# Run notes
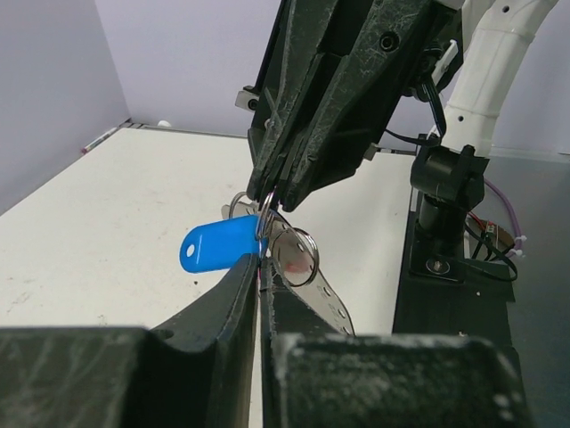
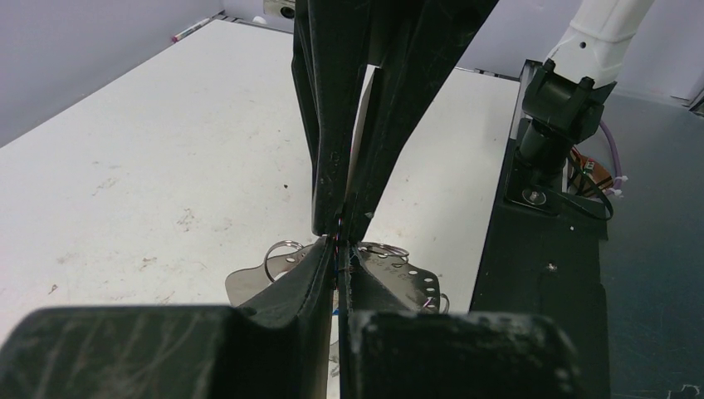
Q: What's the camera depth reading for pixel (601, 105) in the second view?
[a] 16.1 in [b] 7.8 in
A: [a]
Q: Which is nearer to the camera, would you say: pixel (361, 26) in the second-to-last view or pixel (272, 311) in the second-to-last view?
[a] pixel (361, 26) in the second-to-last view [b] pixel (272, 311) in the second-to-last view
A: [b]
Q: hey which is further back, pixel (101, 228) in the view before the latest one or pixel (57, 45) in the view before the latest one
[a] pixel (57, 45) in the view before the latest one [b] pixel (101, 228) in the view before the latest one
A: [a]
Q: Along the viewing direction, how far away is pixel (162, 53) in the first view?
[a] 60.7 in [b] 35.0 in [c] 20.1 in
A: [b]
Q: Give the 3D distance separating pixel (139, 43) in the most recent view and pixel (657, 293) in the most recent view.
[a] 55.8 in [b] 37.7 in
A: [b]
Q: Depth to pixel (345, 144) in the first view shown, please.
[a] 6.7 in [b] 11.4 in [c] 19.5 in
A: [a]
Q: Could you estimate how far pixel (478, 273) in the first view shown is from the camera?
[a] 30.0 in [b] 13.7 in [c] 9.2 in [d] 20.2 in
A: [d]
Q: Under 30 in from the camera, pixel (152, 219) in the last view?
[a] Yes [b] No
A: [a]
